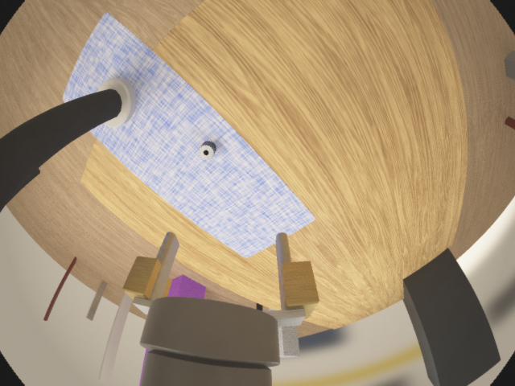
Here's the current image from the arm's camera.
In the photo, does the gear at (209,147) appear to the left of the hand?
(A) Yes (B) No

(A) Yes

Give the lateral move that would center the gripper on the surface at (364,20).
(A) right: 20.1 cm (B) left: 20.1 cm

(A) right: 20.1 cm

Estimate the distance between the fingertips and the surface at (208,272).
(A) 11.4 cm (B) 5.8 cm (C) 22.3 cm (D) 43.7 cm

(D) 43.7 cm

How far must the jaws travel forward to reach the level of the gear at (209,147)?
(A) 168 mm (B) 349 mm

(A) 168 mm

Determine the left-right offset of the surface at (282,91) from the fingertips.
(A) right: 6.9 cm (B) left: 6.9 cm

(A) right: 6.9 cm

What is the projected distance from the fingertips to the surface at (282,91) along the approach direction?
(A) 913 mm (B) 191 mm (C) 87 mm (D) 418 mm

(B) 191 mm

